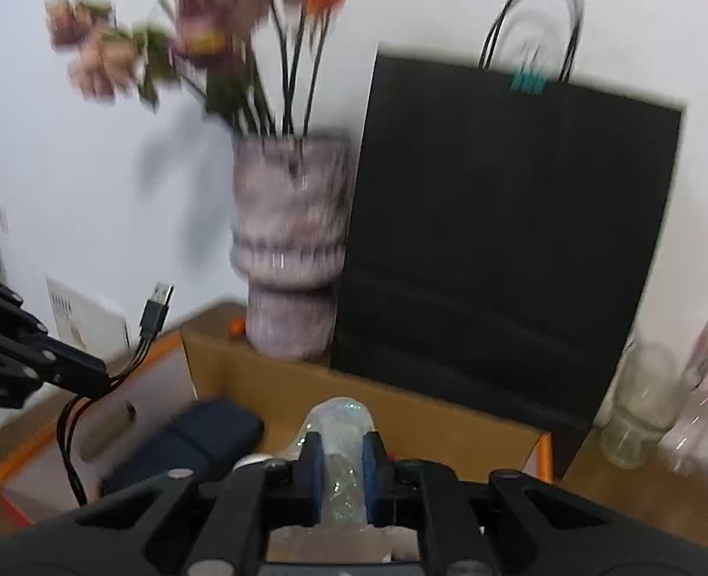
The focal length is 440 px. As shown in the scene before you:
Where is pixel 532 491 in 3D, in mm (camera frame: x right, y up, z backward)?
(36, -40, -76)

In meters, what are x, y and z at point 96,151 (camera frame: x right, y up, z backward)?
(-0.506, 0.285, -0.739)

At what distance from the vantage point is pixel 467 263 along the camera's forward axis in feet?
1.115

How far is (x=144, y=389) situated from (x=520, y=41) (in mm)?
461

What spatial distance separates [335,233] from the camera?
0.429 m

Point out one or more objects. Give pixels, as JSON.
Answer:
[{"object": "crumpled clear bag", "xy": [338, 421]}]

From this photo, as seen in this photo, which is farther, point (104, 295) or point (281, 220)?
point (104, 295)

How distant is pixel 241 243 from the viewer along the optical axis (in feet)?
1.415

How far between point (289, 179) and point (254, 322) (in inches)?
6.88

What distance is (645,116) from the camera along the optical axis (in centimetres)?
23.3

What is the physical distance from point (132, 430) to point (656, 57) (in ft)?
1.862

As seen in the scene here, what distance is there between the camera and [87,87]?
318 millimetres

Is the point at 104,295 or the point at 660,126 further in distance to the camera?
the point at 104,295

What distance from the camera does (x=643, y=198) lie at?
0.818 feet

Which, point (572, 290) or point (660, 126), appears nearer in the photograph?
point (660, 126)

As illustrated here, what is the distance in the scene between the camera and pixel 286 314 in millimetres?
463

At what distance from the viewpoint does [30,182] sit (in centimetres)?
93.9

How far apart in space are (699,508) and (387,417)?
33.9cm
